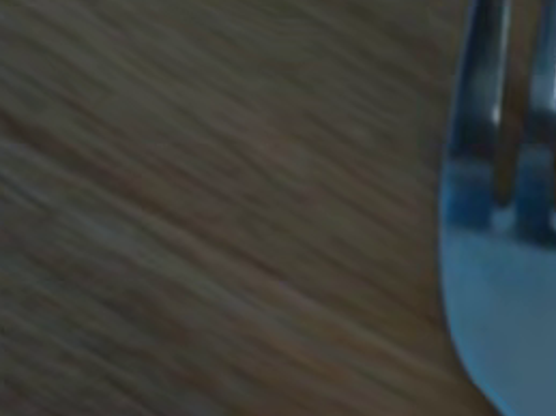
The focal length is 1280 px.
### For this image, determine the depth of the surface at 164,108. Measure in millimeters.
Approximately 154mm

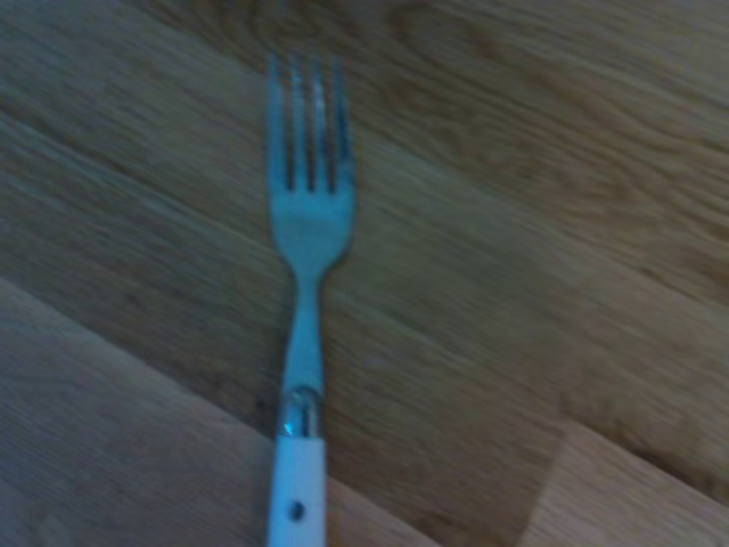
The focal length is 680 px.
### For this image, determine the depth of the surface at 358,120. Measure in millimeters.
Approximately 226mm

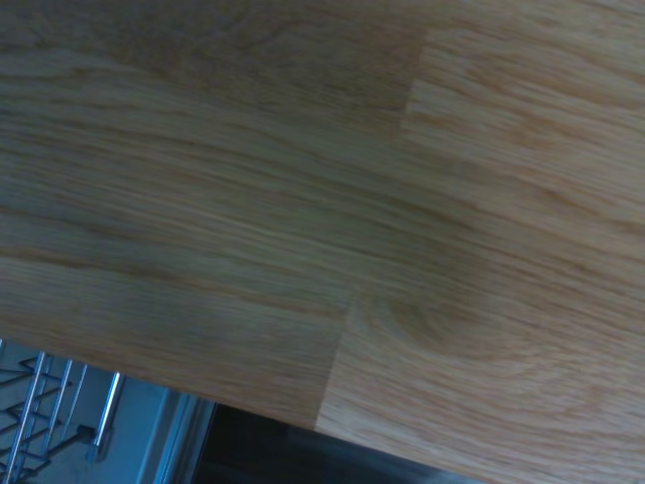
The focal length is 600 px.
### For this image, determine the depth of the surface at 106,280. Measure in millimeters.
Approximately 200mm

